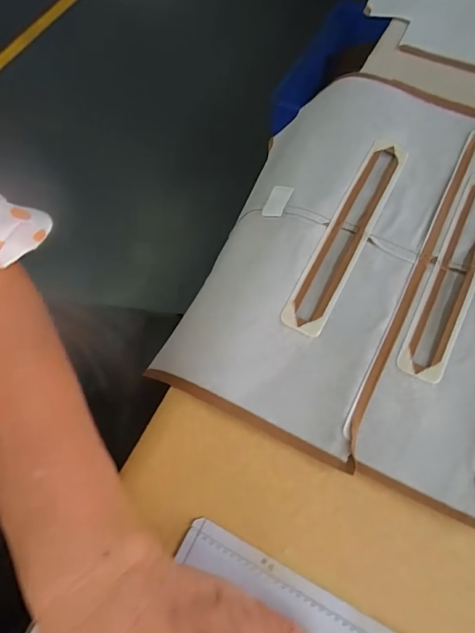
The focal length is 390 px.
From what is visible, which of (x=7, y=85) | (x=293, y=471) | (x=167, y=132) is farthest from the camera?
(x=167, y=132)

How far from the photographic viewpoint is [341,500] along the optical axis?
24.9cm

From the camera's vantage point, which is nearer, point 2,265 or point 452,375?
point 2,265

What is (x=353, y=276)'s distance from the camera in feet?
0.990

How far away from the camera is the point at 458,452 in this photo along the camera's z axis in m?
0.253

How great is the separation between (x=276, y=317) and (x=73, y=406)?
0.153m

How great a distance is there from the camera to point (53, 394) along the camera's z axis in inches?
8.04

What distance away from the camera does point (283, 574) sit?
0.233 m

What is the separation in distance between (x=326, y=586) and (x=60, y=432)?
0.590ft

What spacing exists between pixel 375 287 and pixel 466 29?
318 mm

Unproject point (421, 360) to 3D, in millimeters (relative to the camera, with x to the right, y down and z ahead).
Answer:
(132, 32, 277)

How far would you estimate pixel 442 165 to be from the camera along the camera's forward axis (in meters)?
0.343

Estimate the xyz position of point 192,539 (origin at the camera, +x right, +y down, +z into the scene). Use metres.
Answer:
(-0.028, 0.140, 0.242)

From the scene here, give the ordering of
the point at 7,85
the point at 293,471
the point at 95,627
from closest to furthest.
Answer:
the point at 95,627 → the point at 293,471 → the point at 7,85

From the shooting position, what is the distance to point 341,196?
1.080 ft

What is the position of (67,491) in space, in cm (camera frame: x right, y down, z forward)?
(-7.9, 8.2, 18.2)

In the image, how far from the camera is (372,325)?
285 millimetres

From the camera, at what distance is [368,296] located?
29.4cm

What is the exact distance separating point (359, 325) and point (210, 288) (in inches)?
5.07

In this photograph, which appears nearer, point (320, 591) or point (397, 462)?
point (320, 591)

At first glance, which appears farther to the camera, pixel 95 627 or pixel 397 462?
pixel 397 462

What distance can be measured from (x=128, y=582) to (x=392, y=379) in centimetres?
20.2

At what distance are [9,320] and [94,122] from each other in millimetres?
1872
